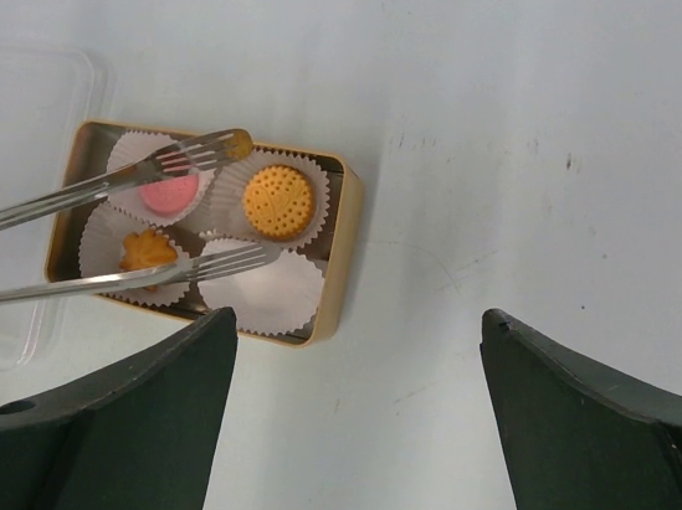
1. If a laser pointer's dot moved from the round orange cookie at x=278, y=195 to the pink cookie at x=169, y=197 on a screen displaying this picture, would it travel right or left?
Left.
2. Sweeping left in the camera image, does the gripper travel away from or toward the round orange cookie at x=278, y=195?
Toward.
